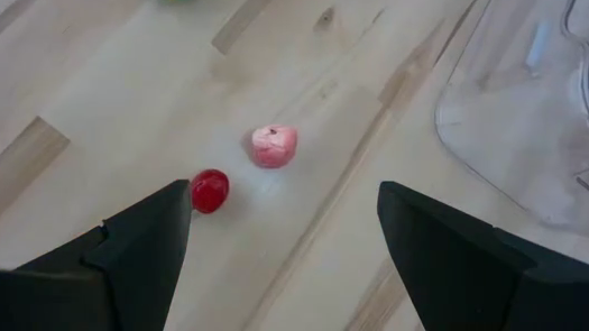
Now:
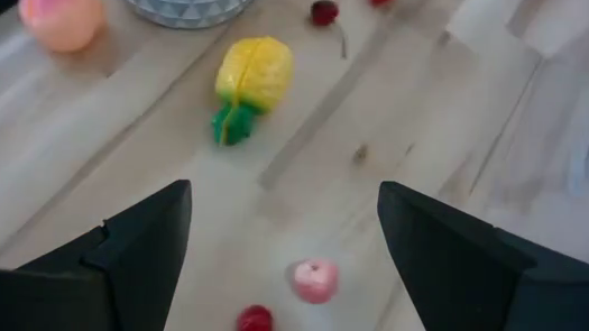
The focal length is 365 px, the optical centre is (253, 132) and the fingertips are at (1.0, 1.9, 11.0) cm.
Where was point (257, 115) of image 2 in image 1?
out of view
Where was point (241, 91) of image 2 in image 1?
out of view
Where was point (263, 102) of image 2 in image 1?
out of view
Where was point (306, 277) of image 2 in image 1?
[264, 142]
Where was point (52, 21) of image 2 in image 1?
out of view
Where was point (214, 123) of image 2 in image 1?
out of view
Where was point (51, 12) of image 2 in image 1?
out of view
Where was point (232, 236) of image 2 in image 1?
[184, 100]
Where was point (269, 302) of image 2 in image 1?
[224, 166]
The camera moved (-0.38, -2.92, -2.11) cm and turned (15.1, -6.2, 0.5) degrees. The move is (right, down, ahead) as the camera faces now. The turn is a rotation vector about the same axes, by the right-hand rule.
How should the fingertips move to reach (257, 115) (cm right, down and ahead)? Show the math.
In image 1: out of view, so can't triangulate
Depth by eye ~ 25.3 cm
Right of the camera = (x - centre x) * depth / focal length = (257 - 253) * 25.3 / 365 = 0.3 cm
Down from the camera = (y - centre y) * depth / focal length = (115 - 132) * 25.3 / 365 = -1.2 cm
Offset = (right, down, depth) - fingertips = (0.3, -1.2, 25.3) - (1.0, 1.9, 11.0) = (-0.7, -3.1, 14.3) cm
Between the fingers? no
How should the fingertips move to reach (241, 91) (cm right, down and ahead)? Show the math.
In image 1: out of view, so can't triangulate
Depth by eye ~ 23.8 cm
Right of the camera = (x - centre x) * depth / focal length = (241 - 253) * 23.8 / 365 = -0.8 cm
Down from the camera = (y - centre y) * depth / focal length = (91 - 132) * 23.8 / 365 = -2.7 cm
Offset = (right, down, depth) - fingertips = (-0.8, -2.7, 23.8) - (1.0, 1.9, 11.0) = (-1.8, -4.6, 12.8) cm
Between the fingers? no
